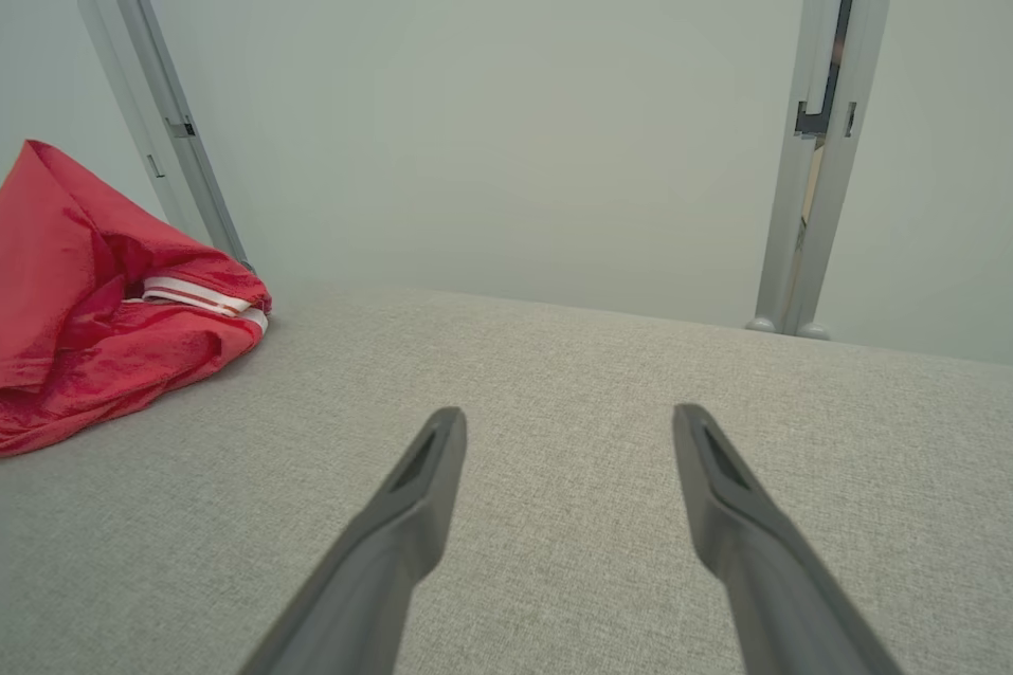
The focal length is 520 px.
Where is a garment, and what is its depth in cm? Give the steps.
Location: (76, 318)
Opposite edges: (14, 455), (156, 218)
Size in pixels = sqrt((156 - 14)^2 + (455 - 218)^2) = 276 px
True size ≈ 19.7 cm
Depth = focal length * true size / size in pixels = 520 * 19.7 / 276 = 37.1 cm
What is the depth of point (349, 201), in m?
0.861
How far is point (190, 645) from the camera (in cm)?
22.2
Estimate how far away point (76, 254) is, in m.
0.366
